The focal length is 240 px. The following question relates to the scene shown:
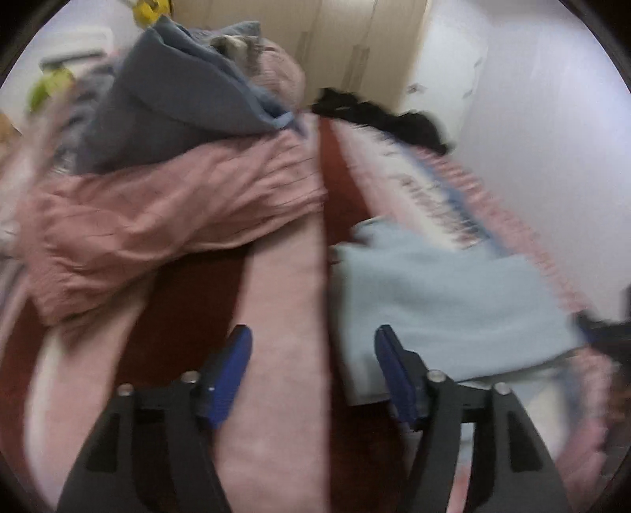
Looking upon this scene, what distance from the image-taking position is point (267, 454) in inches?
3.84

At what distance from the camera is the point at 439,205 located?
0.415 m

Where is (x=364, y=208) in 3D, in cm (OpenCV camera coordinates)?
(6.8, -7.8, 31.3)

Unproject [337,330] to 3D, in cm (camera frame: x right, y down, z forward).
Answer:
(1.7, 4.5, 16.5)

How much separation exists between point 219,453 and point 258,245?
167 millimetres

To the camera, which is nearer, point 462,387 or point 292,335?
point 462,387

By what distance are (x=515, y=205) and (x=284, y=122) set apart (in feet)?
7.410

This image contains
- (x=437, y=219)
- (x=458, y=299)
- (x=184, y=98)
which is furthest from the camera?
(x=437, y=219)

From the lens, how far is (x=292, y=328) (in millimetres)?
158

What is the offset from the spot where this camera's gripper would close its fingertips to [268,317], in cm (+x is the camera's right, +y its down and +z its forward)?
(-3.0, 0.0, 3.0)

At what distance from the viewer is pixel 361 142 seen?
25.83 inches

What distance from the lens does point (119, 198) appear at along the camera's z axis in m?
0.122

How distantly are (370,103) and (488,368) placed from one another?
117.4 centimetres

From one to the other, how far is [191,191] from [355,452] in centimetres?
19.2

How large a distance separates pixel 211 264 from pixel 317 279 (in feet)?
0.284

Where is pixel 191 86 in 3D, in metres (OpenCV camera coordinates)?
(-0.087, -0.128, 0.120)

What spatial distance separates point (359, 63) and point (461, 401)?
2.143m

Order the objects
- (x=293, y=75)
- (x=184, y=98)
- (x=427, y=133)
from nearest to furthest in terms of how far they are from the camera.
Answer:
(x=184, y=98)
(x=293, y=75)
(x=427, y=133)

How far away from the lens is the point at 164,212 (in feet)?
0.434

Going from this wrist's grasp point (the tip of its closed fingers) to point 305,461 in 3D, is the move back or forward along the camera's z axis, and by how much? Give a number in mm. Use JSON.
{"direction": "back", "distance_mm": 32}

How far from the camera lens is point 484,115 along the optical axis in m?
1.757

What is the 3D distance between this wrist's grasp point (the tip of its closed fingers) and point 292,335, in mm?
29

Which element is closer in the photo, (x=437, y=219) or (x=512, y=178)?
(x=437, y=219)

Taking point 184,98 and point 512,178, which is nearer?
point 184,98

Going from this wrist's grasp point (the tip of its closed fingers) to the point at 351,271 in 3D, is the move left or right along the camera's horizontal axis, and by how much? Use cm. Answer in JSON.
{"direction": "right", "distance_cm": 2.4}

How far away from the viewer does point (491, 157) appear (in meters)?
1.770

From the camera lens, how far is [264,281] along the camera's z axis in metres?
0.183
